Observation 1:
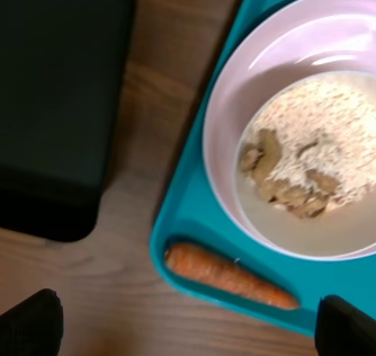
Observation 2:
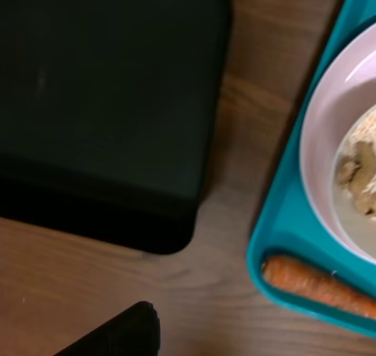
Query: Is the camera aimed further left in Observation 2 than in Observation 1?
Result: Yes.
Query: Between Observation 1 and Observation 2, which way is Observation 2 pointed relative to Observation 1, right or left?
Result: Left.
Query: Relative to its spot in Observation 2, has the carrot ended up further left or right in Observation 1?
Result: Left.
